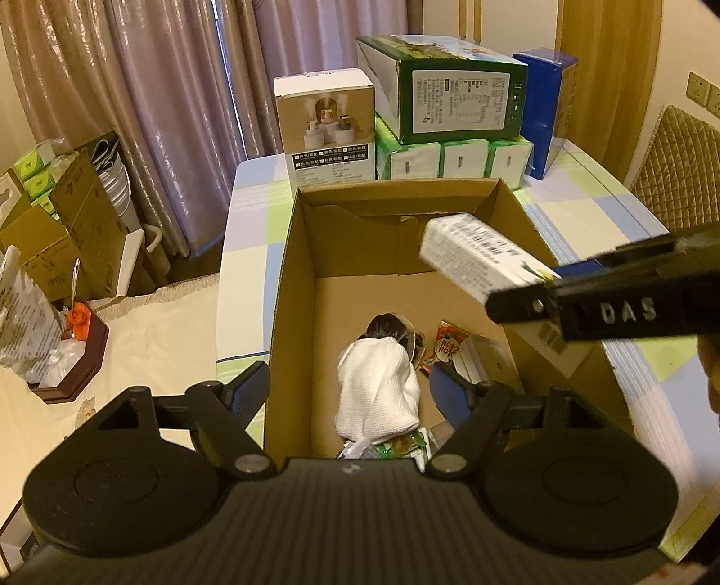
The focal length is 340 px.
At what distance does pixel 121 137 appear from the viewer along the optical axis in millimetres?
1078

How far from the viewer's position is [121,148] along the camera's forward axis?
1107 mm

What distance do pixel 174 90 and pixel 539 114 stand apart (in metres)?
1.362

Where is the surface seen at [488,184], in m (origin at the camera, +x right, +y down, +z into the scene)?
(0.141, -0.103, 0.314)

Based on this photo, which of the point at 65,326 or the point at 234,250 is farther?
the point at 65,326

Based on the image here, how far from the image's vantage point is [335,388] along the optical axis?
0.313 m

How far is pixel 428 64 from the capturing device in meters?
0.353

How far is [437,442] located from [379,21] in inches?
59.63

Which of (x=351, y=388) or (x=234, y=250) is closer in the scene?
(x=351, y=388)

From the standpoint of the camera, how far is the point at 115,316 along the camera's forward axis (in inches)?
29.60

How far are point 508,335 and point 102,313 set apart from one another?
979 millimetres

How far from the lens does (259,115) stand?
50.21 inches

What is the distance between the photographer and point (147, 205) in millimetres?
1348

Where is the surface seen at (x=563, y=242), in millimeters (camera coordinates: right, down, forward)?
(321, -64, 432)

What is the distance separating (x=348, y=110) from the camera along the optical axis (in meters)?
0.413

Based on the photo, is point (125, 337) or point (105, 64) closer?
point (125, 337)

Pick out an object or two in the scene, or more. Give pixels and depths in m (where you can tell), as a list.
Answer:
- open cardboard box (288, 279)
- dark green box (450, 95): 0.389 m
- tall blue box (547, 108): 0.443 m

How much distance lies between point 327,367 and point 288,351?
103 mm
